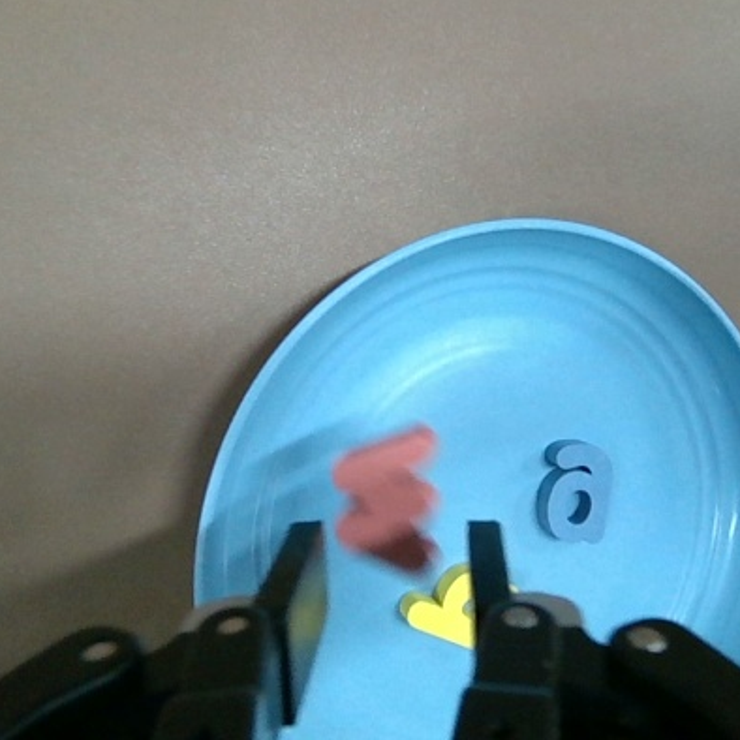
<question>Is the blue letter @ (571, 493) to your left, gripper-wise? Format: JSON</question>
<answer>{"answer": false}</answer>
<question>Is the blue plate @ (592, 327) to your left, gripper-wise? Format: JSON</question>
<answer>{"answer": false}</answer>
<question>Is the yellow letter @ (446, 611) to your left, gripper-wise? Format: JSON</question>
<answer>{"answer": false}</answer>
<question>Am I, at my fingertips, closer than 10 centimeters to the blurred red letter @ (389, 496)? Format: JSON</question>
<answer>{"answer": true}</answer>
